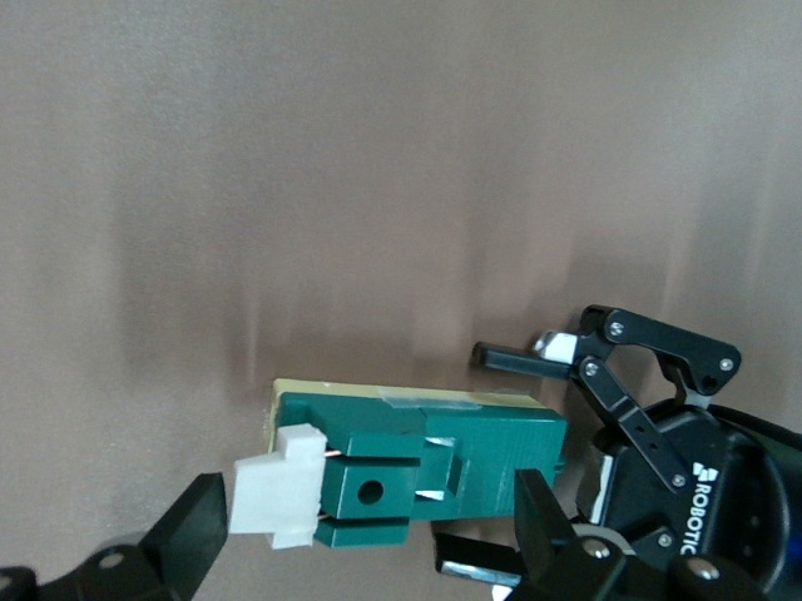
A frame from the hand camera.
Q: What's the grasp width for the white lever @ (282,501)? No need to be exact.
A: Probably around 3 centimetres.
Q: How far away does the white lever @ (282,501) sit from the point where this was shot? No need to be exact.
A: Maybe 15 centimetres.
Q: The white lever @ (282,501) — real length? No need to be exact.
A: Around 4 centimetres, longest side.
